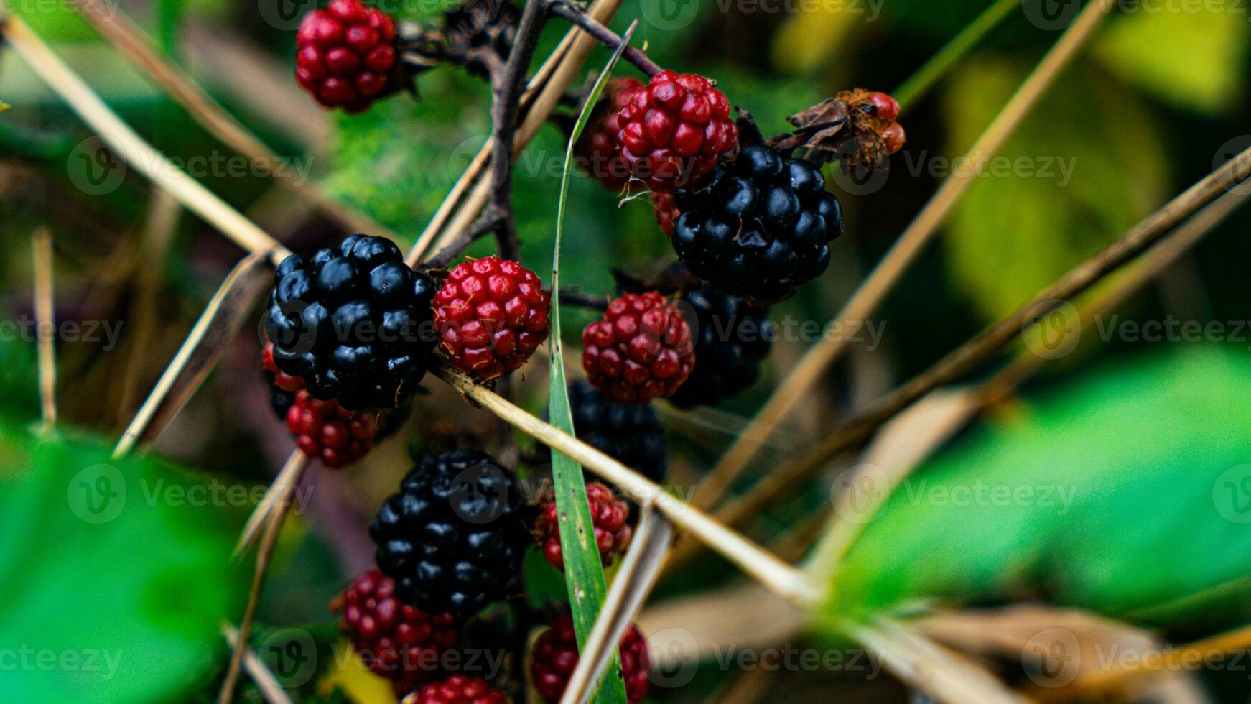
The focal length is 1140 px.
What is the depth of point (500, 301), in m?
0.121
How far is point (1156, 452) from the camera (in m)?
0.095
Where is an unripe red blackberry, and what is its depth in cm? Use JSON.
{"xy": [392, 631], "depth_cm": 13.6}
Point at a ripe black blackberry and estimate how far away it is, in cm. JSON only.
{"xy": [353, 322], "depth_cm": 11.8}
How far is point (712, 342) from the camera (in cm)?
14.1
